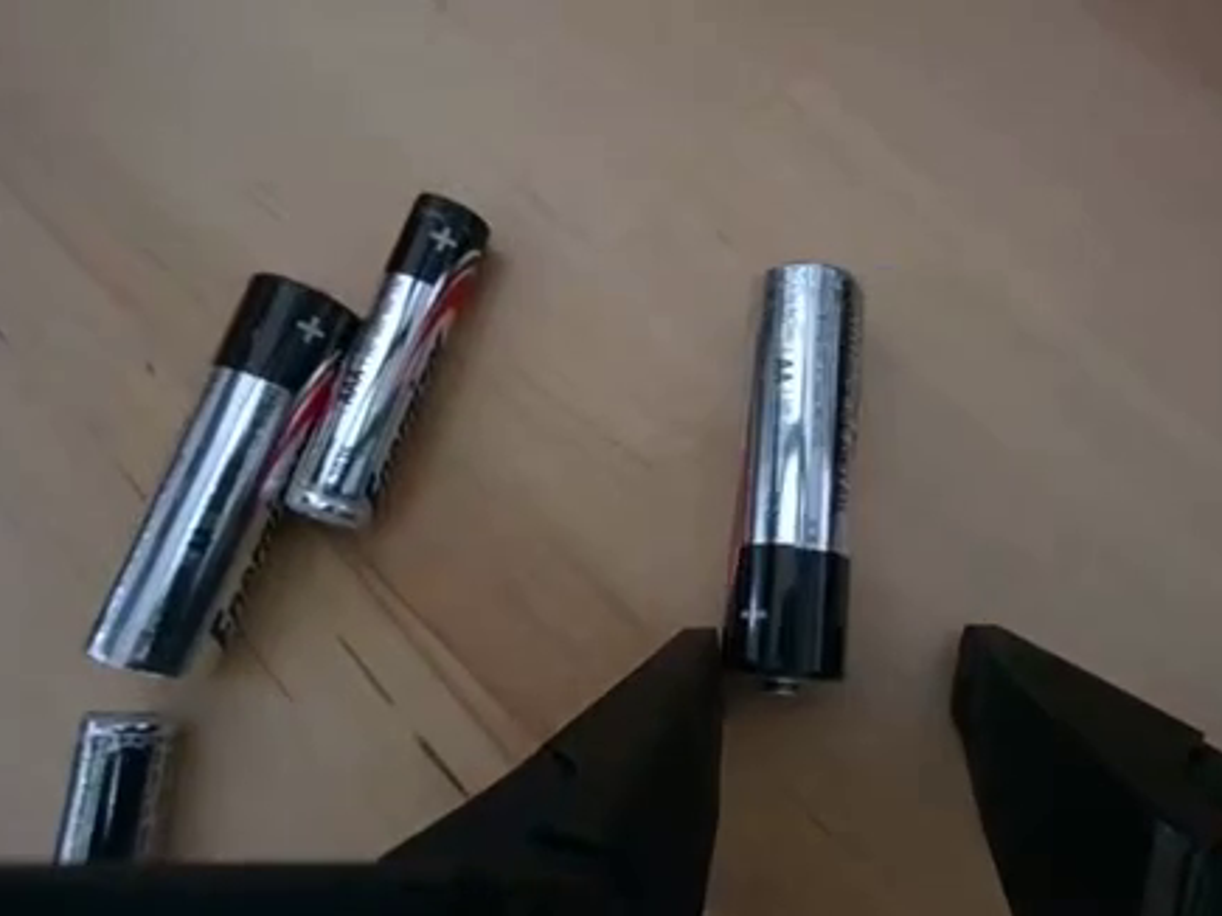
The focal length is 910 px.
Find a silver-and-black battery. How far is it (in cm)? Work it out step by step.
Position in the image: (793, 465)
Edges: (782, 692), (801, 266)
Size in pixels = √((801 − 782)² + (692 − 266)²) = 426 px
True size ≈ 5.1 cm
Distance = focal length × true size ÷ size in pixels = 910 × 5.1 ÷ 426 = 10.9 cm
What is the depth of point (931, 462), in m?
0.113
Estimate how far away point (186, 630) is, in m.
0.102
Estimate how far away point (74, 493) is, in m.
0.115
